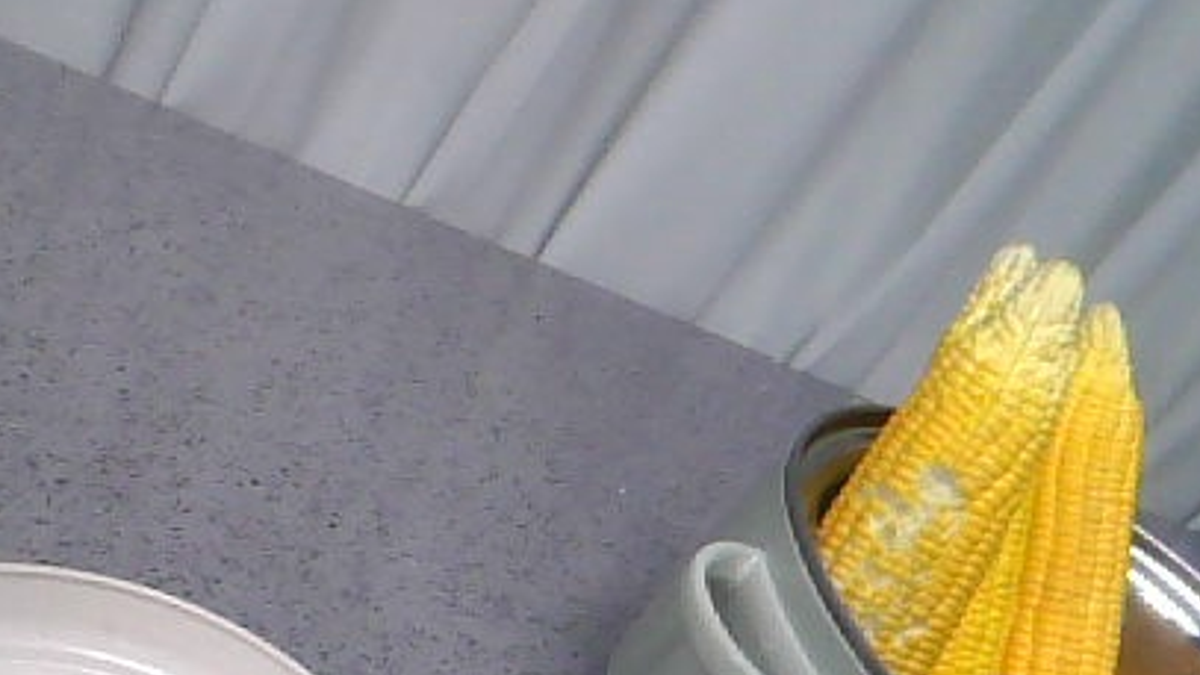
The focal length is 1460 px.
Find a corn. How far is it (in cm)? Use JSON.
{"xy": [912, 532], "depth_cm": 42.3}
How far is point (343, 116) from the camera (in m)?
0.752
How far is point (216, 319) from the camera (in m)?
0.599
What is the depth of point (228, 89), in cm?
72.1
